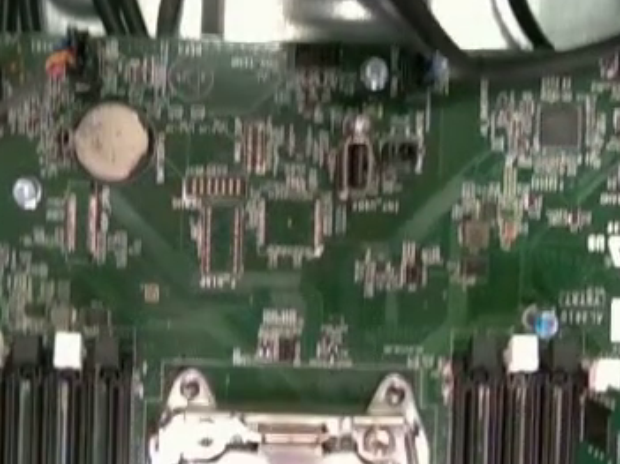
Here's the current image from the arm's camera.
[INFO] the spot at pixel (188,36) range from camera: 21 centimeters
[INFO] depth at the spot at pixel (557,230): 20 centimeters
[INFO] the spot at pixel (394,149) depth: 19 centimeters
[INFO] estimated depth of the spot at pixel (341,417): 19 centimeters
